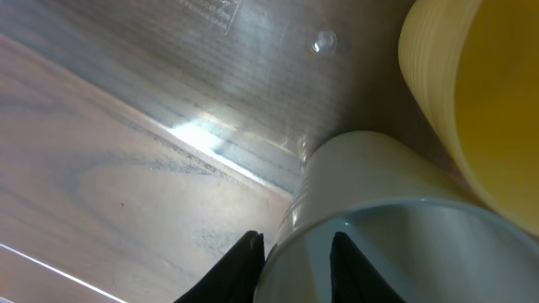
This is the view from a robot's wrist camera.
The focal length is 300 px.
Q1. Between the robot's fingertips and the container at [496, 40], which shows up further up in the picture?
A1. the container at [496, 40]

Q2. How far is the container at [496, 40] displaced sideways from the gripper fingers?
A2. right by 8.8 centimetres

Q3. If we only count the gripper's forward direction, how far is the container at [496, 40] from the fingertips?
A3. 6.6 centimetres

